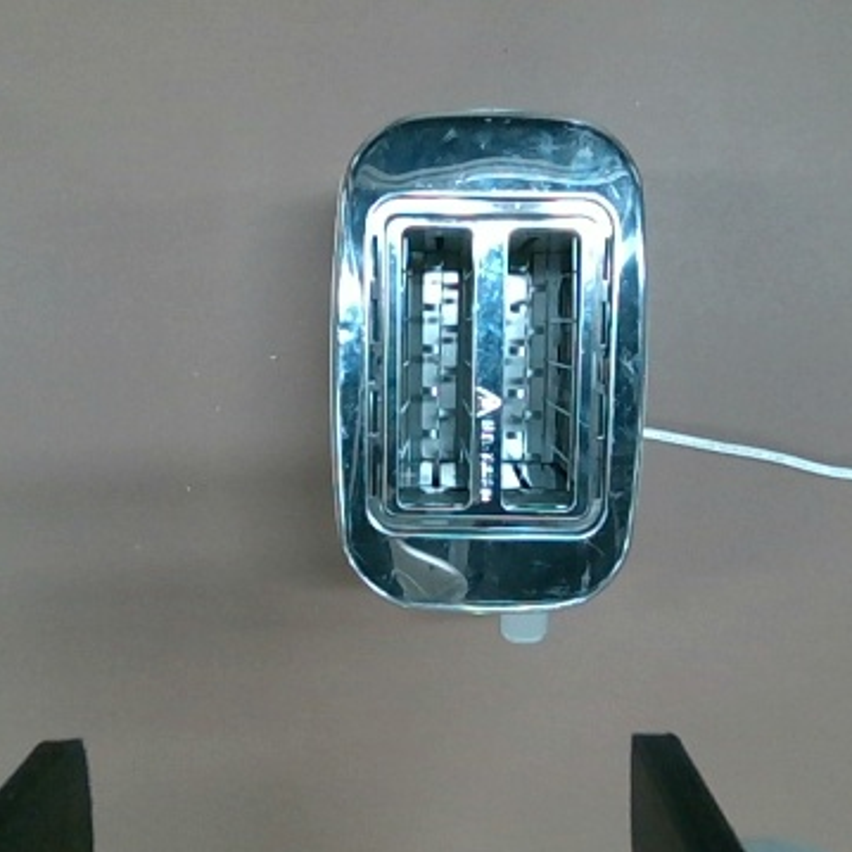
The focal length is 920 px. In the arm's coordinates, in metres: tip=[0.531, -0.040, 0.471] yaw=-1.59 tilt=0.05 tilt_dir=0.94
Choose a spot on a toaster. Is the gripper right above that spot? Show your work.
Toaster: pixel (490, 383)
Spot straight below the gripper: (424, 465)
Offset right in the image ≈ 0.036 m
Offset up in the image ≈ 0.051 m
Image right, in the arm's axes = (cos(yaw), sin(yaw)) = (cos(-1.59), sin(-1.59)) = (-0.019, -1.000)
Image up, in the arm's axes = (-sin(yaw), cos(yaw)) = (1.000, -0.019)
Move = offset right × image right + offset up × image up = 0.036 × (-0.019, -1.000) + 0.051 × (1.000, -0.019) = (0.050, -0.037) m
Target = tip + move = (0.531, -0.040) + (0.050, -0.037) = (0.581, -0.077) m
Length of the move = √(0.050² + (-0.037)²) = 0.062 m
Lined up (within 0.02 m)? 0.062 ≥ 0.02, so no
